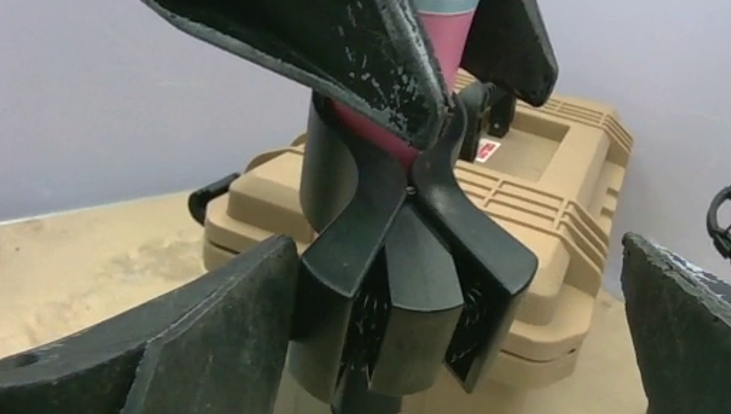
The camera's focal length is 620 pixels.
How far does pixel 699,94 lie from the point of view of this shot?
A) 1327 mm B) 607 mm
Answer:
B)
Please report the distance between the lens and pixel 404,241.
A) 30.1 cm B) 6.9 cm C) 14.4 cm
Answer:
C)
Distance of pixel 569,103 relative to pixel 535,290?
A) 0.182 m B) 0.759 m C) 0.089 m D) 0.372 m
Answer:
D)
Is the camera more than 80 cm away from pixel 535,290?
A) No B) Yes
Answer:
A)
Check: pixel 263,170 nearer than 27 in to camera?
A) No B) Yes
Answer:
B)
